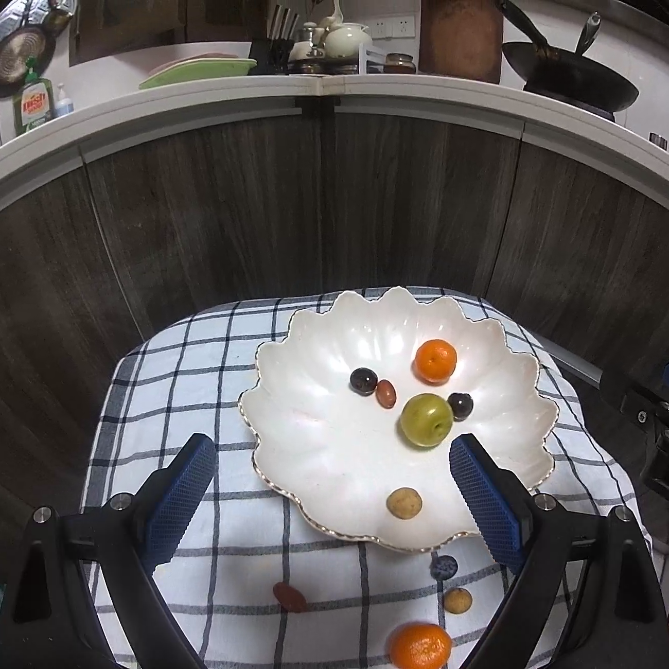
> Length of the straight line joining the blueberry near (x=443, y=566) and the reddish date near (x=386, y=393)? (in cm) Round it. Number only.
18
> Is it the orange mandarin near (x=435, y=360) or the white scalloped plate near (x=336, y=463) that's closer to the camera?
white scalloped plate
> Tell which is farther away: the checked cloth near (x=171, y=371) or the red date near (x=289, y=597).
checked cloth
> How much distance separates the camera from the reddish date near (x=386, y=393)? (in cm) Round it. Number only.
31
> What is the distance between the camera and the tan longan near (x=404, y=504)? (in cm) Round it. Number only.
22
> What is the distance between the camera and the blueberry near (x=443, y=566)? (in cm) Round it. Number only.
19
